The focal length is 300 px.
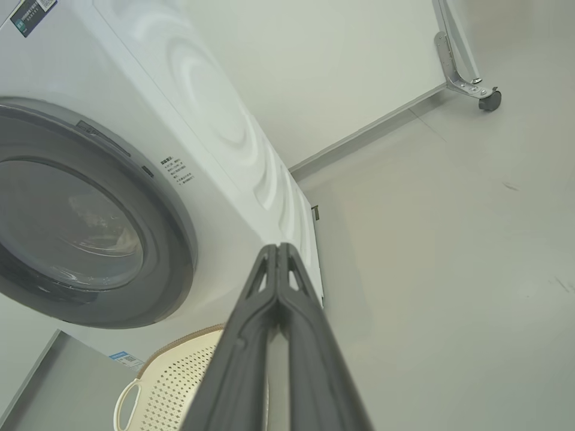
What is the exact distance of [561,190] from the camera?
0.587 m

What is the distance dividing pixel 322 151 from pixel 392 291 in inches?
25.58

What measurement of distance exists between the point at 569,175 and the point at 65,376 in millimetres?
1700

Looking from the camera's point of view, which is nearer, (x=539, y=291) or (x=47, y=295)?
(x=539, y=291)

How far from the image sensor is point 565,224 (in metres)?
0.535

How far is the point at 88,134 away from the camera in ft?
1.249

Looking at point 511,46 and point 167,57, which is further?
point 511,46

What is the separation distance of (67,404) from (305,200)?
3.507 feet

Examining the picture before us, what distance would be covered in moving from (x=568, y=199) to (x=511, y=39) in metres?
0.938

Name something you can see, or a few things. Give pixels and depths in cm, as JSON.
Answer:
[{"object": "cream basket", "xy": [168, 382], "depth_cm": 67.7}, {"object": "white washing machine", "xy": [222, 120], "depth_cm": 57.8}, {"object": "caster", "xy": [488, 99], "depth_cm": 87.9}]

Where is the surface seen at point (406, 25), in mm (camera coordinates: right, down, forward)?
(374, -598, 927)

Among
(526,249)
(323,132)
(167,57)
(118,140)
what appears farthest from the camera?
(323,132)

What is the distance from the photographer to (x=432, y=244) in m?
0.662

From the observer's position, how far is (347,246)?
2.619ft

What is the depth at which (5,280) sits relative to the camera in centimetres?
55.9

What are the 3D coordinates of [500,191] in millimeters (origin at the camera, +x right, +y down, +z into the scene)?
(477, -53, 669)

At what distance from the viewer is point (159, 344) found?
727 millimetres

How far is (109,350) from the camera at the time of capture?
746mm
